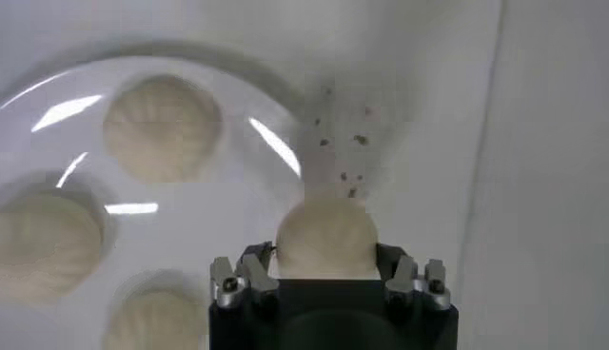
### What's the distance to the spot at pixel <104, 69> from the camera position?
26.4 centimetres

### What's the distance to the cream-white baozi at <326, 240> from the camera position?
21.3 centimetres

### What's the distance to the spot at pixel <88, 217> from the camera position?
28.2 centimetres

### What's the distance to the spot at pixel <516, 70> from the camera position?
31.5 centimetres

### What's the distance to the spot at pixel <353, 223> from the camera position?
22.4 centimetres

